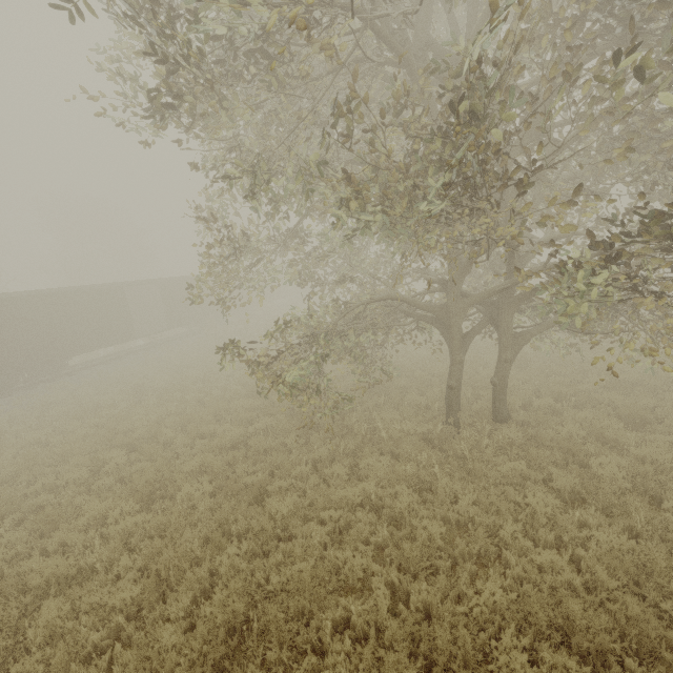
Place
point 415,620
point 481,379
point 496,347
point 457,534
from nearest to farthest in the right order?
point 415,620 < point 457,534 < point 481,379 < point 496,347

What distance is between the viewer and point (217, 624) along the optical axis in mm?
4766

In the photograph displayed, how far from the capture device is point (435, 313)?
9.32 metres

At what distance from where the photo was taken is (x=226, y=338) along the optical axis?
87.1 feet

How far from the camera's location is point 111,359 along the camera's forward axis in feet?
72.5

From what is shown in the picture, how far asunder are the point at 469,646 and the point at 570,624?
138 cm

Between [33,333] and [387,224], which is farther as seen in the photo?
[33,333]

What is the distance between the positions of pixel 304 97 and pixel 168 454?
9752 mm

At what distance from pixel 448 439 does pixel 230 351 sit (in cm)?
629

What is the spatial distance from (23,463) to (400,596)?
1120 centimetres

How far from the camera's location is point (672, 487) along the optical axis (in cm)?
642

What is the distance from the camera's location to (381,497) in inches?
284

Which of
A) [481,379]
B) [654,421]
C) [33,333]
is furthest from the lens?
[33,333]

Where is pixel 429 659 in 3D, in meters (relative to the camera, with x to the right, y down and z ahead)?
(1.20, 4.19, 4.36)

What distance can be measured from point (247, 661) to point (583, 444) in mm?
8419

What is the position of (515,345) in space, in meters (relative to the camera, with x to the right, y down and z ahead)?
(4.80, 0.24, 9.02)

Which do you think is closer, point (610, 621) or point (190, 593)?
point (610, 621)

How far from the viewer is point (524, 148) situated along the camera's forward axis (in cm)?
474

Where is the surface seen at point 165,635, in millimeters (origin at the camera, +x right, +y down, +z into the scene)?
(-2404, 4209, 4734)

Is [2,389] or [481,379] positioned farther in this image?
[2,389]

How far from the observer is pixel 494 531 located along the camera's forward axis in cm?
625

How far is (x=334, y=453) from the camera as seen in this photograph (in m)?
8.77

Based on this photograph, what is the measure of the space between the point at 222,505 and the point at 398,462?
4099 mm
